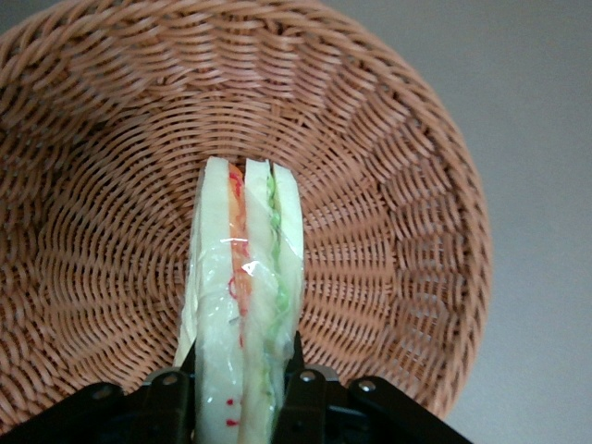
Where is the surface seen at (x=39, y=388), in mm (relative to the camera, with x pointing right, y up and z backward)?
(-142, -89, -196)

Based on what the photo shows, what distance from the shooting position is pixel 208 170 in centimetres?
16.9

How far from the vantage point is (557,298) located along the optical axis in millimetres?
268

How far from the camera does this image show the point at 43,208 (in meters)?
0.204

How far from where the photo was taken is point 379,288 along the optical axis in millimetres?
237

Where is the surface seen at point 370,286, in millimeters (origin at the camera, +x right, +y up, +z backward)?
(47, -39, -235)

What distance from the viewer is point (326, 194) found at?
9.07 inches

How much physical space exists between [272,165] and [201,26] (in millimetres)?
81

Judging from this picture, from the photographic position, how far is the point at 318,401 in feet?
0.326

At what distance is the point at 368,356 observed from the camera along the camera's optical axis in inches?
9.26

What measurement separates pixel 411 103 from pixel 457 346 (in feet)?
0.455

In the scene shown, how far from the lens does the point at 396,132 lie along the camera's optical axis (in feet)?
0.682

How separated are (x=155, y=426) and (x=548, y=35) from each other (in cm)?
32.4

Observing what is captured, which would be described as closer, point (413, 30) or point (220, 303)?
point (220, 303)

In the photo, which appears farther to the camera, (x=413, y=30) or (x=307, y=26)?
(x=413, y=30)

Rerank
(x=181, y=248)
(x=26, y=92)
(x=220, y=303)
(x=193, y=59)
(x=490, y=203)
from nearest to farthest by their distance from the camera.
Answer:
1. (x=220, y=303)
2. (x=26, y=92)
3. (x=193, y=59)
4. (x=181, y=248)
5. (x=490, y=203)

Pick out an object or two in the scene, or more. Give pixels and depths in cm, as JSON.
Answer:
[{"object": "sandwich", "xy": [246, 296], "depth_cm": 14.3}, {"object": "basket", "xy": [111, 185], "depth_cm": 21.1}]

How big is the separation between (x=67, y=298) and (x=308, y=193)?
15.7cm
